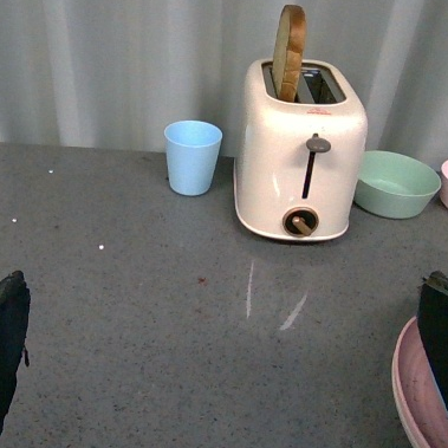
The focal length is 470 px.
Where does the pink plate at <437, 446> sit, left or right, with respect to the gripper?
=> right
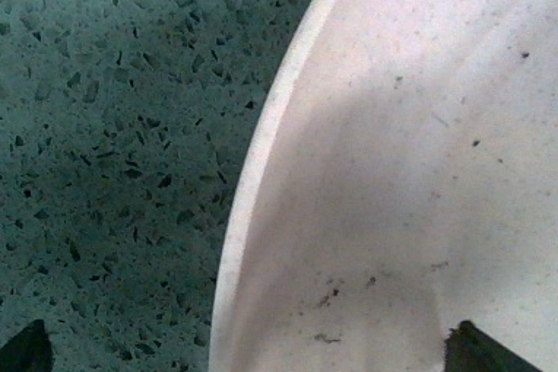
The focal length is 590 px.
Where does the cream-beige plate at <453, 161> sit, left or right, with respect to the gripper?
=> right
